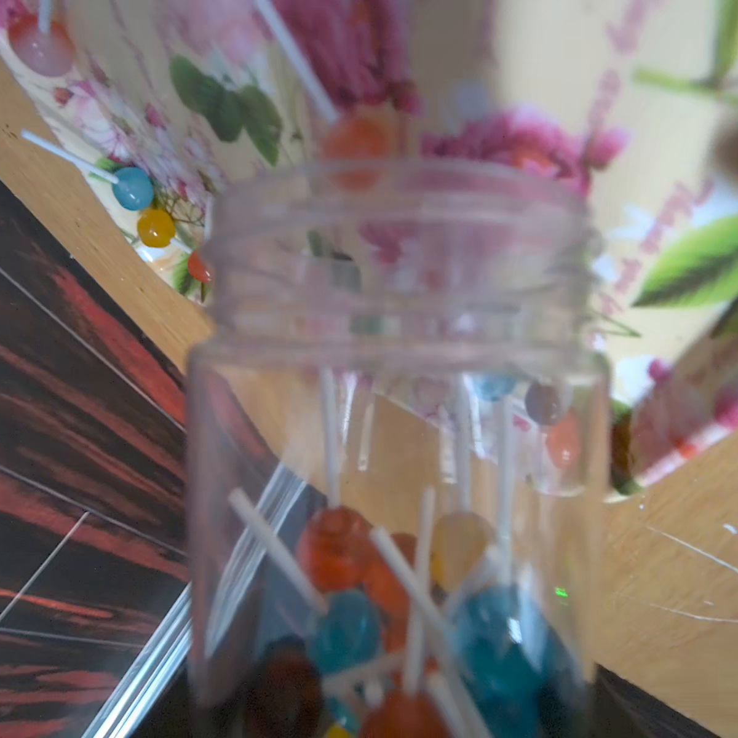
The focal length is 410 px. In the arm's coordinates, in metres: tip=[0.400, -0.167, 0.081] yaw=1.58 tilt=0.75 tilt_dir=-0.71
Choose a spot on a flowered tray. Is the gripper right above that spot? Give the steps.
Flowered tray: pixel (633, 98)
Where the gripper would land: (498, 373)
Offset right in the image ≈ 0.003 m
Offset up in the image ≈ 0.076 m
Image right, in the arm's axes = (cos(yaw), sin(yaw)) = (cos(1.58), sin(1.58)) = (-0.009, 1.000)
Image up, in the arm's axes = (-sin(yaw), cos(yaw)) = (-1.000, -0.009)
Move = offset right · image right + offset up · image up = 0.003 · (-0.009, 1.000) + 0.076 · (-1.000, -0.009) = (-0.076, 0.002) m
Target = tip + move = (0.400, -0.167) + (-0.076, 0.002) = (0.324, -0.165) m
Distance to move = √((-0.076)² + 0.002²) = 0.076 m
Lined up (within 0.02 m)? 0.076 ≥ 0.02, so no
